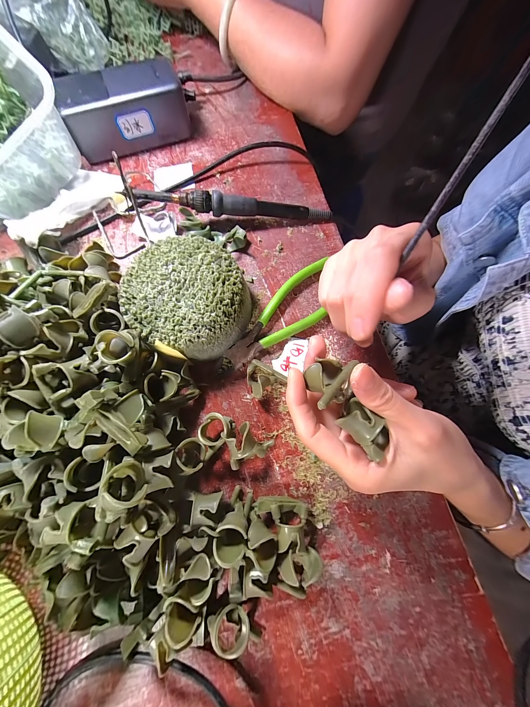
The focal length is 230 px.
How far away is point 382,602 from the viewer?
0.170 m

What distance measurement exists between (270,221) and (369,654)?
0.380 m

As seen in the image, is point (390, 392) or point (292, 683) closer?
point (390, 392)

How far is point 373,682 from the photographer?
6.20 inches

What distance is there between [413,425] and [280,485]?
118mm

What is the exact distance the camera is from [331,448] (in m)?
0.137

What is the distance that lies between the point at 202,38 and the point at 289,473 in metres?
0.584

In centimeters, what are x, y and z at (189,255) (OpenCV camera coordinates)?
(-6.4, -8.3, 19.3)

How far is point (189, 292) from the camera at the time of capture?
0.184 metres

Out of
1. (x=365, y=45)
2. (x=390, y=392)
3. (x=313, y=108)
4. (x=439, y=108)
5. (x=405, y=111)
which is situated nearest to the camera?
(x=390, y=392)

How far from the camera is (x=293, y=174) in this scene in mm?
278

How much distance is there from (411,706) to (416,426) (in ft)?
0.669

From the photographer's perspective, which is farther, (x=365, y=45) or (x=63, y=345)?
(x=365, y=45)

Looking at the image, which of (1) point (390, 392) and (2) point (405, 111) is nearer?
(1) point (390, 392)

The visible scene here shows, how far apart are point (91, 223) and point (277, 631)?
0.405m

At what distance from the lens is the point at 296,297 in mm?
234

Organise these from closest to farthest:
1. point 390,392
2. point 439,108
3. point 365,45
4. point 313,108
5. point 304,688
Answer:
point 390,392 < point 304,688 < point 365,45 < point 313,108 < point 439,108

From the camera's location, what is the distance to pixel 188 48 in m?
0.327

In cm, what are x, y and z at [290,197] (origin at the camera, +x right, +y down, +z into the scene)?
(3.1, -18.3, 26.8)

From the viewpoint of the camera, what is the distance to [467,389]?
0.276 m

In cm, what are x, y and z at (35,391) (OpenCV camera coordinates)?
(-15.5, 2.6, 15.5)

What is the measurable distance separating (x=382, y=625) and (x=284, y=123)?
52.1 cm

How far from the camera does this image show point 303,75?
26.4 cm
